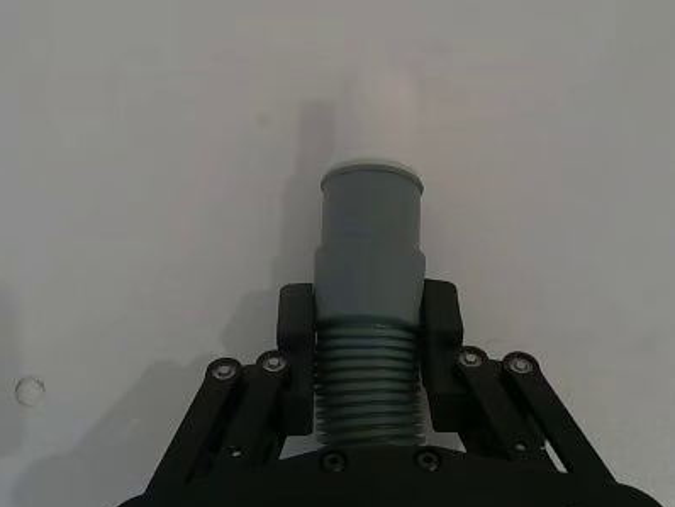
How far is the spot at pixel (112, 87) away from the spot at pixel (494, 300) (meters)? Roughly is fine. 0.13 meters
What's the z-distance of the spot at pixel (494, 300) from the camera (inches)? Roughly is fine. 7 inches
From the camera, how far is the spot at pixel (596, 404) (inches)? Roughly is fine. 7 inches
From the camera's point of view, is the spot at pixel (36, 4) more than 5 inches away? Yes
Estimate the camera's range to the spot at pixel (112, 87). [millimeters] 201 millimeters
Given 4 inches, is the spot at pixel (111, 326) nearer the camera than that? No
